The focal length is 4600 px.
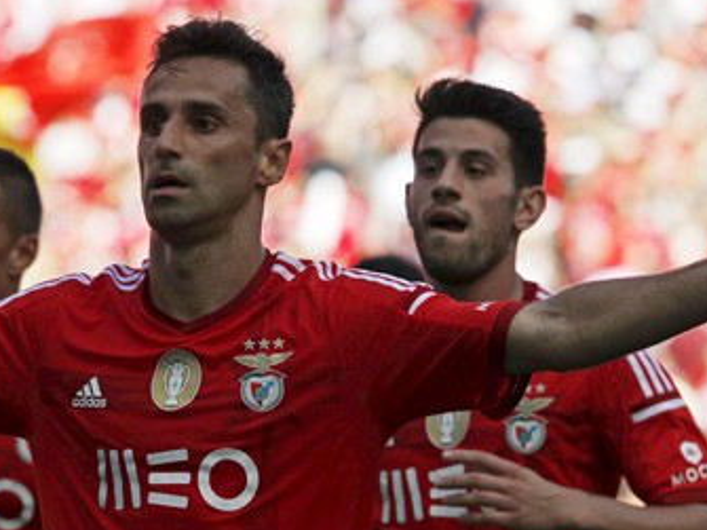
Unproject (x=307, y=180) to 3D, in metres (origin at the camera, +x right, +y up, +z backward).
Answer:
(-0.22, 0.40, -21.58)

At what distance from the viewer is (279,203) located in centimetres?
2153

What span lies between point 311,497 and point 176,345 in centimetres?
39

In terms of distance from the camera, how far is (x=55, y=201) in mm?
21488

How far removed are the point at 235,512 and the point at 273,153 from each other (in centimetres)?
95

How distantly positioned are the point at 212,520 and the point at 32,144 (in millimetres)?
13864

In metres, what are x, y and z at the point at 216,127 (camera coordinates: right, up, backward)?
(-0.25, 0.25, -8.33)

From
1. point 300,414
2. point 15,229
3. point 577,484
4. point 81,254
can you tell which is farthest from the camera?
point 81,254

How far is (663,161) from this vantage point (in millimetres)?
22865

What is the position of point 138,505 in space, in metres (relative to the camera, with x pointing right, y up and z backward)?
(-0.37, -0.41, -7.92)

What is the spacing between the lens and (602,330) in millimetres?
7231

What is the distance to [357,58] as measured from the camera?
2212 cm

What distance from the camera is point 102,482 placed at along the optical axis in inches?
316

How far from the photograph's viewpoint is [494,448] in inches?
395

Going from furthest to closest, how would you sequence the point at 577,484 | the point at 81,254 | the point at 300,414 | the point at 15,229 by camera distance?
the point at 81,254, the point at 15,229, the point at 577,484, the point at 300,414

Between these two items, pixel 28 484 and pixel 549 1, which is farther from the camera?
pixel 549 1

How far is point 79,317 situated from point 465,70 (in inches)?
551

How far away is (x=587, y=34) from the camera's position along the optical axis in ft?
75.0

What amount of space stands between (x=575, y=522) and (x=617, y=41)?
14599 mm

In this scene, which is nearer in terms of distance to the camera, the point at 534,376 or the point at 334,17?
the point at 534,376

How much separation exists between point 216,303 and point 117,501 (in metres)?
0.48

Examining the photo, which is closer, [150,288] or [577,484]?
[150,288]

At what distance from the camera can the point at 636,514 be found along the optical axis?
9125mm
